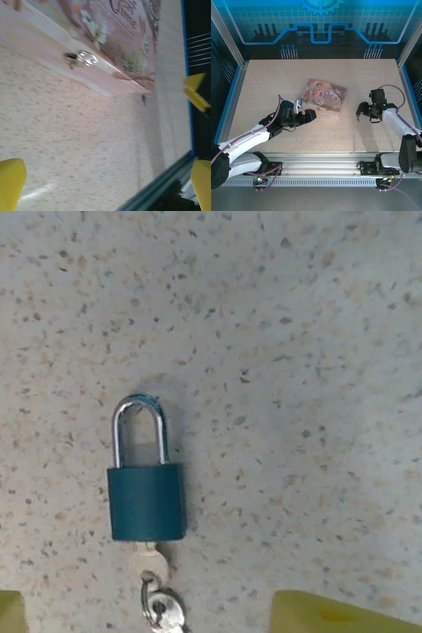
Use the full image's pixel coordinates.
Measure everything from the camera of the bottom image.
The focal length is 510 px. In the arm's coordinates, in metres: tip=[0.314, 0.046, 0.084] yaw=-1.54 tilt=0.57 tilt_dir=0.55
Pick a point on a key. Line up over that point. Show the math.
Key: pixel (152, 565)
Spot straight below the gripper: (217, 540)
Offset right in the picture ≈ -0.022 m
Offset up in the picture ≈ -0.009 m
Picture right, in the arm's axes = (cos(yaw), sin(yaw)) = (cos(-1.54), sin(-1.54)) = (0.031, -1.000)
Picture up, in the arm's axes = (-sin(yaw), cos(yaw)) = (1.000, 0.031)
Move = offset right * picture right + offset up * picture up = -0.022 * (0.031, -1.000) + (-0.009) * (1.000, 0.031) = (-0.010, 0.022) m
Target = tip + move = (0.314, 0.046) + (-0.010, 0.022) = (0.304, 0.068) m
Distance to move = sqrt((-0.010)^2 + 0.022^2) = 0.024 m
Lined up to begin with (within 0.02 m)? 0.024 >= 0.02, so no
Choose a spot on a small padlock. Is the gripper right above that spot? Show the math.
Small padlock: pixel (147, 498)
Spot straight below the gripper: (217, 540)
Offset right in the picture ≈ -0.020 m
Offset up in the picture ≈ 0.015 m
Picture right, in the arm's axes = (cos(yaw), sin(yaw)) = (cos(-1.54), sin(-1.54)) = (0.031, -1.000)
Picture up, in the arm's axes = (-sin(yaw), cos(yaw)) = (1.000, 0.031)
Move = offset right * picture right + offset up * picture up = -0.020 * (0.031, -1.000) + 0.015 * (1.000, 0.031) = (0.014, 0.020) m
Target = tip + move = (0.314, 0.046) + (0.014, 0.020) = (0.328, 0.066) m
Distance to move = sqrt(0.014^2 + 0.020^2) = 0.024 m
Lined up (within 0.02 m)? 0.024 >= 0.02, so no
